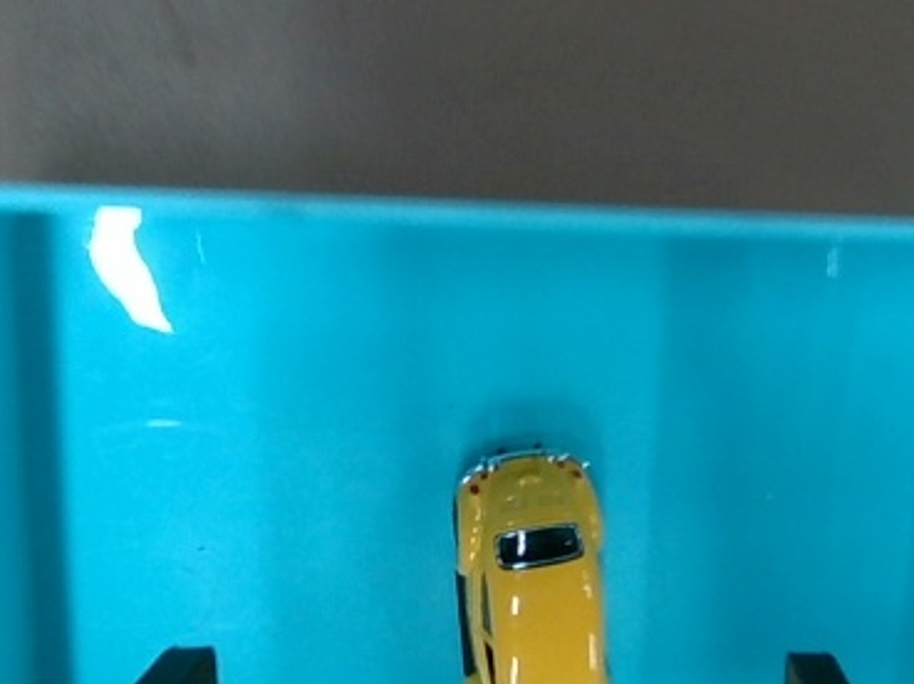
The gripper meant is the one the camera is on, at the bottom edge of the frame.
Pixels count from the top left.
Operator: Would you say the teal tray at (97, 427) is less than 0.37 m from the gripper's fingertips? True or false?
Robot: true
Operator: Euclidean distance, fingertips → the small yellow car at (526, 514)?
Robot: 115 mm
